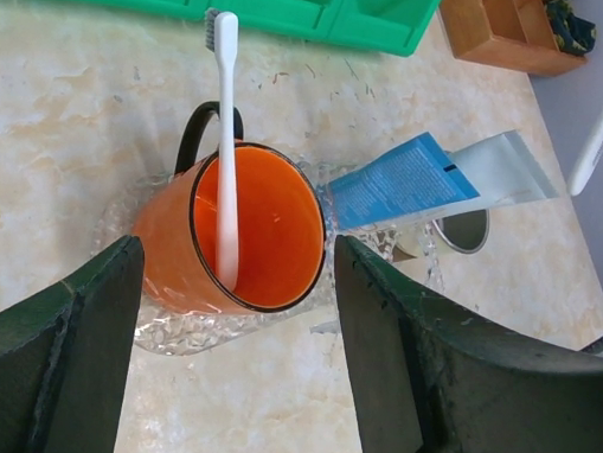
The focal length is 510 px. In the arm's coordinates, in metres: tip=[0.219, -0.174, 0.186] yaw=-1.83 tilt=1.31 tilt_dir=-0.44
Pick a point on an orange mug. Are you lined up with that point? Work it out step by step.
Orange mug: pixel (282, 228)
Going straight down, the gripper lands at: (68, 314)
Gap right in the picture ≈ 0.103 m
Gap up in the picture ≈ 0.050 m
Picture right, in the arm's axes = (cos(yaw), sin(yaw)) = (cos(-1.83), sin(-1.83)) = (-0.256, -0.967)
Picture up, in the arm's axes = (-sin(yaw), cos(yaw)) = (0.967, -0.256)
Move = gap right * picture right + gap up * picture up = 0.103 * (-0.256, -0.967) + 0.050 * (0.967, -0.256) = (0.022, -0.112) m
Goal = tip + move = (0.219, -0.174) + (0.022, -0.112) = (0.241, -0.286) m
Length of the move = sqrt(0.022^2 + (-0.112)^2) = 0.114 m
Lined up (within 0.02 m)? 0.114 >= 0.02, so no
